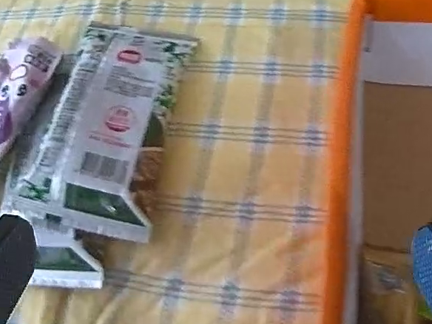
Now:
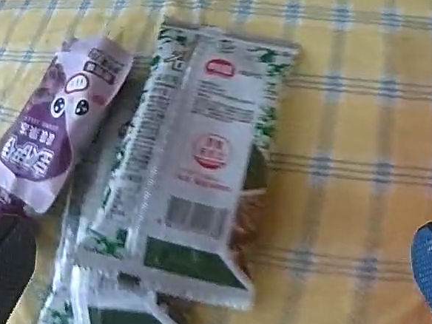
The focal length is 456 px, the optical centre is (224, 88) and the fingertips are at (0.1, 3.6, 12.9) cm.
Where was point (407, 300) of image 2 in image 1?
[281, 236]
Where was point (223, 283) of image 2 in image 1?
[126, 221]
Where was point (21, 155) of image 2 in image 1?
out of view
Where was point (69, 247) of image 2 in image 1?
[10, 199]
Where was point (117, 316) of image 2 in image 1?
[45, 251]
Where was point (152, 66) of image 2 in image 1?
[77, 57]
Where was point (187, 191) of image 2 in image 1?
[97, 147]
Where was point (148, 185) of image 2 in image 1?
[68, 144]
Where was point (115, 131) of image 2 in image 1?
[48, 110]
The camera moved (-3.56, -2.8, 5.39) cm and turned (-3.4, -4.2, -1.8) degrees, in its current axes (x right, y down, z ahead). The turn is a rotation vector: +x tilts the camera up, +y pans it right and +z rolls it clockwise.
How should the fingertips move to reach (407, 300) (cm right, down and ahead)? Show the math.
In image 1: (281, 236)
Lens distortion: too large to triangulate
Depth by eye: about 17.1 cm
Right of the camera: about 7.9 cm
Down from the camera: about 9.2 cm
From the fingertips = (right, down, depth) - fingertips = (7.9, 9.2, 17.1) - (0.1, 3.6, 12.9) = (7.8, 5.6, 4.2) cm
Would closing now pinch that exact spot? no
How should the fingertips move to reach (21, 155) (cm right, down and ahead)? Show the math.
In image 1: out of view, so can't triangulate
Depth by eye: about 22.7 cm
Right of the camera: about -10.9 cm
Down from the camera: about 3.6 cm
From the fingertips = (right, down, depth) - fingertips = (-10.9, 3.6, 22.7) - (0.1, 3.6, 12.9) = (-11.0, 0.0, 9.8) cm
Would closing now pinch that exact spot? no
